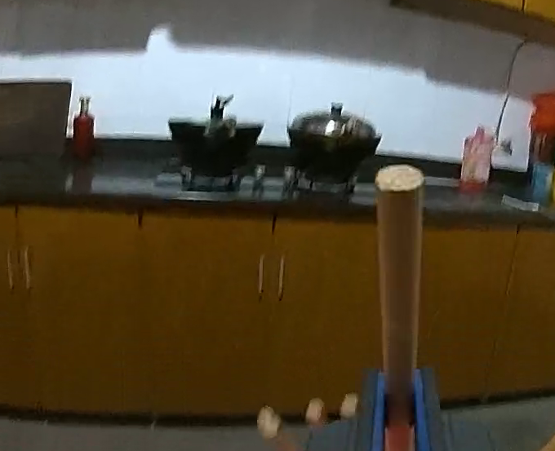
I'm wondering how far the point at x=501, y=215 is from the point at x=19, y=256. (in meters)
around 1.46 m
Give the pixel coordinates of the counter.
x=155, y=184
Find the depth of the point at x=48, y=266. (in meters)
around 1.33 m
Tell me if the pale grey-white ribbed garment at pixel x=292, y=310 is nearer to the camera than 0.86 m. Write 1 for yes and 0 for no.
not in the image
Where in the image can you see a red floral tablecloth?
not in this picture
